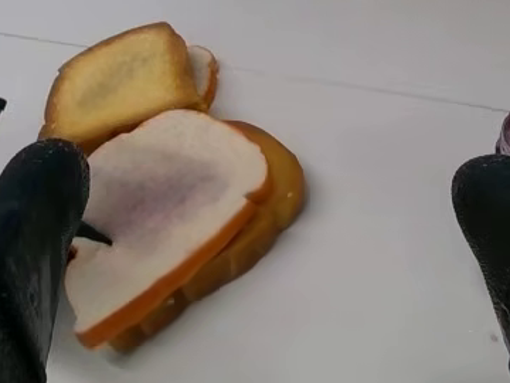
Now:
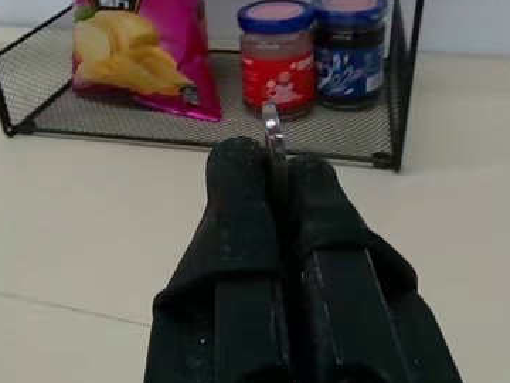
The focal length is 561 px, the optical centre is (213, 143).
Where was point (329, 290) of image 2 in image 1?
on the gripper
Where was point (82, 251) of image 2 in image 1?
[394, 57]
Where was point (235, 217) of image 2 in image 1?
on the gripper
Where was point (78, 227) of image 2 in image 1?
[385, 41]
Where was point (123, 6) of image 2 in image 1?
out of view
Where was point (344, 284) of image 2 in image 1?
on the gripper
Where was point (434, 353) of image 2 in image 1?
on the gripper
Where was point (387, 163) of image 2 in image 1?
out of view
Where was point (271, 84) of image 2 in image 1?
out of view
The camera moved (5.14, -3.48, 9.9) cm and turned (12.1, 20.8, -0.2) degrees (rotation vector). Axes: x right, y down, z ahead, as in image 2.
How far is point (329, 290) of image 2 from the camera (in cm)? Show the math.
Match in image 1: it moves with the camera, so can't triangulate
Depth ~ 6.3 cm
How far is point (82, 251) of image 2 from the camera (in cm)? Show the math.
Match in image 1: (394, 57)
Lens distortion: small
Without the rotation = (394, 57) rotated by (-12.1, -20.8, 0.2) degrees = (183, 179)
Shift in x = 183 - 82 = 101 px
Pixels from centre = 183 - 213 = -30 px
Depth = (focal length * move right - pixels from centre * move ahead) / shift = (561 * 5.14 - (-30) * 9.9) / 101 = (2883.54 - (-297)) / 101 = 3180.54 / 101 = 31.5 cm
